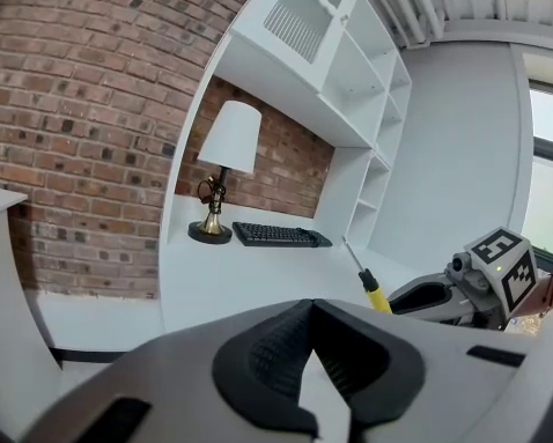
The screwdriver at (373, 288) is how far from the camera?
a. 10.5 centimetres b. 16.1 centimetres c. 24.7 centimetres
b. 16.1 centimetres
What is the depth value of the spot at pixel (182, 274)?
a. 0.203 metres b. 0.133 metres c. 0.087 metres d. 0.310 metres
d. 0.310 metres
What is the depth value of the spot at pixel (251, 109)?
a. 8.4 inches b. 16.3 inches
b. 16.3 inches
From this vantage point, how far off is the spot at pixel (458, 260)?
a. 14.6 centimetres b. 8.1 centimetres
a. 14.6 centimetres
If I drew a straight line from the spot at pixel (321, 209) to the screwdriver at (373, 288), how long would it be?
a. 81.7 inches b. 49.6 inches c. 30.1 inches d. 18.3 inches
c. 30.1 inches
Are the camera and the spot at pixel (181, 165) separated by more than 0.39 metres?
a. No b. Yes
b. Yes
